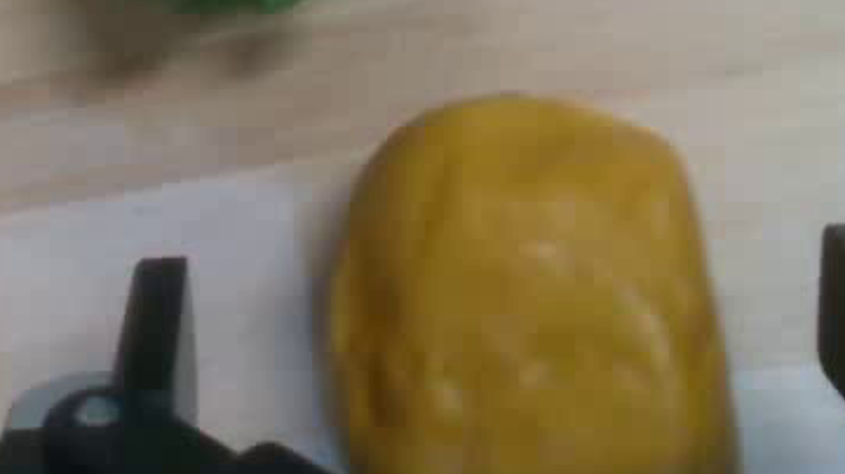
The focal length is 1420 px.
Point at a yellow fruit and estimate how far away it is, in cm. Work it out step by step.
Pixel: (531, 362)
Edges: (329, 323), (710, 288)
Apparent span = sqrt((710 - 329)**2 + (323 - 288)**2) = 383 px
Physical span ~ 5.8 cm
Depth = focal length * physical span / apparent span = 1420 * 5.8 / 383 = 21.5 cm
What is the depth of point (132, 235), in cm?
25.8
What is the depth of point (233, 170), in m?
0.26
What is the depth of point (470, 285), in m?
0.21
